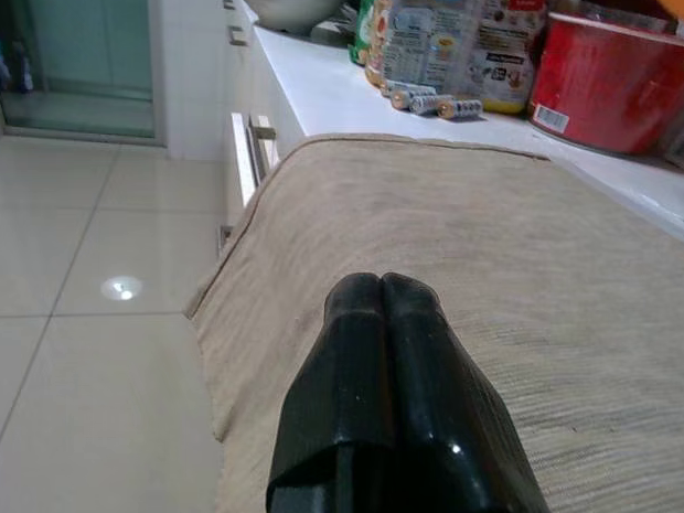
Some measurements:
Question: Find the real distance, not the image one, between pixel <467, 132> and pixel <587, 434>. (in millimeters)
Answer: 269 millimeters.

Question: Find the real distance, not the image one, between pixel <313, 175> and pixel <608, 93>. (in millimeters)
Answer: 254 millimeters.

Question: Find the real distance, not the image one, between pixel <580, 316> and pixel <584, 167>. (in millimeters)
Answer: 214 millimeters.

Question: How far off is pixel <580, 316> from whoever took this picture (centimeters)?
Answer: 15.4 centimeters.

